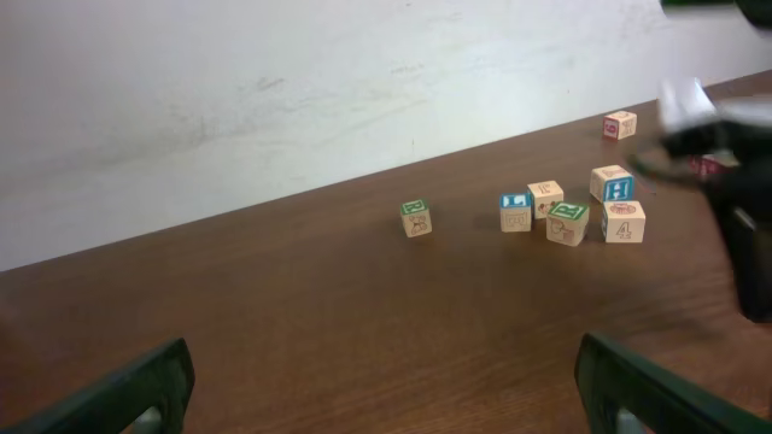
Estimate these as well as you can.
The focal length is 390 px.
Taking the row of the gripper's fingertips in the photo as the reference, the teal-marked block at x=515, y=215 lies above it.
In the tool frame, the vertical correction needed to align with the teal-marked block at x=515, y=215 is 11 centimetres down.
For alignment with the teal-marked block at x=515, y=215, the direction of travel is right.
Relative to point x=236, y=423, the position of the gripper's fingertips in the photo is higher.
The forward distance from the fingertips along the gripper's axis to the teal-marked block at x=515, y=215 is 30 centimetres.
